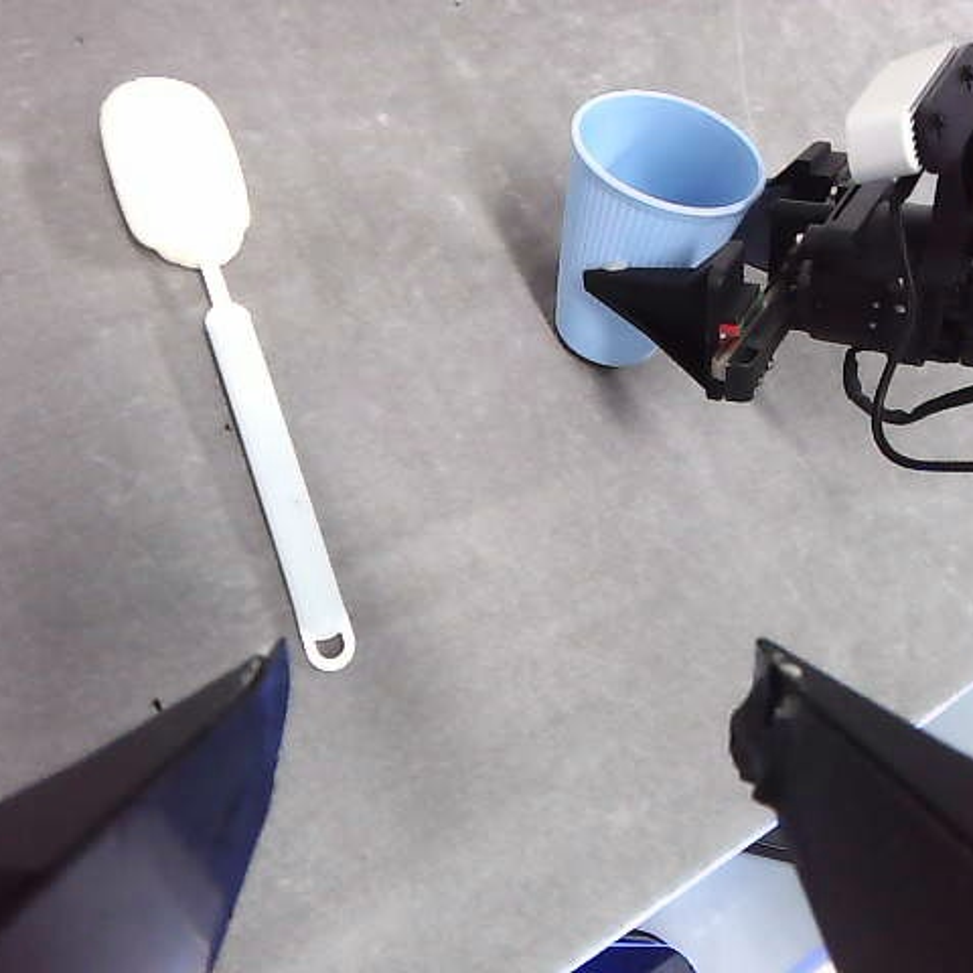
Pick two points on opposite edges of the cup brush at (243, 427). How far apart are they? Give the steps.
Real size ≈ 26.5 cm
Opposite edges: (150, 78), (304, 656)
Apparent size = √((304 − 150)² + (656 − 78)²) = 598 px
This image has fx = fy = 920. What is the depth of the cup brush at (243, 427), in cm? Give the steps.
Depth = focal length × real size / apparent size = 920 × 26.5 / 598 = 40.8 cm
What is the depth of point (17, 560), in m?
0.348
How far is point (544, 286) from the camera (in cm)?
49.4
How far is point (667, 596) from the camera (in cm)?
42.2
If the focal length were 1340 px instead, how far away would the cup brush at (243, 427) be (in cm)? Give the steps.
Depth = focal length × real size / apparent size = 1340 × 26.5 / 598 = 59.4 cm
